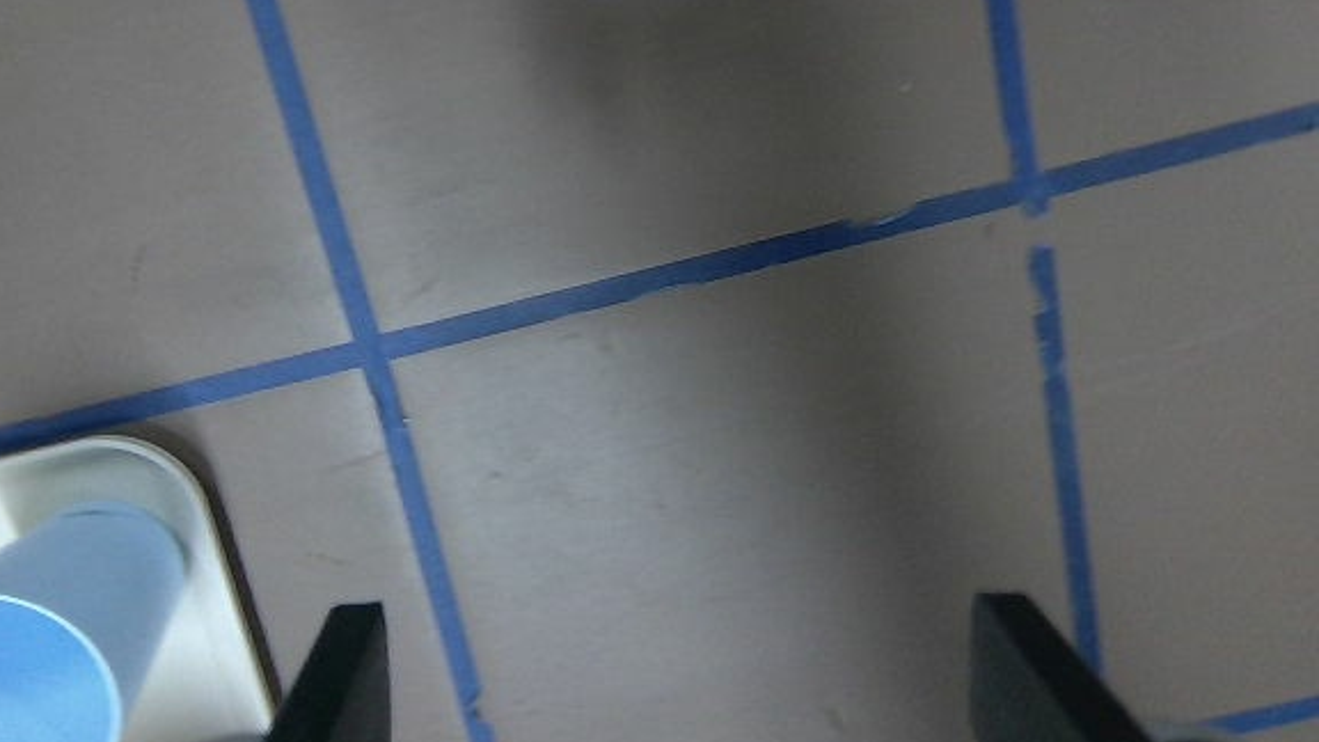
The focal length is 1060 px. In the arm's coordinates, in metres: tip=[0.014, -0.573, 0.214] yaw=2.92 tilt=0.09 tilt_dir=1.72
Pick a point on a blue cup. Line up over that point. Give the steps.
Blue cup: at (3, 685)
Where the gripper would land: (611, 289)
Error right in the picture ≈ -0.203 m
Error up in the picture ≈ -0.115 m
Picture right, in the arm's axes = (cos(yaw), sin(yaw)) = (cos(2.92), sin(2.92)) = (-0.976, 0.220)
Picture up, in the arm's axes = (-sin(yaw), cos(yaw)) = (-0.220, -0.976)
Move = error right × picture right + error up × picture up = -0.203 × (-0.976, 0.220) + (-0.115) × (-0.220, -0.976) = (0.223, 0.068) m
Goal = tip + move = (0.014, -0.573) + (0.223, 0.068) = (0.237, -0.505) m
Distance to move = √(0.223² + 0.068²) = 0.233 m
Already lined up (within 0.02 m)? 0.233 ≥ 0.02, so no
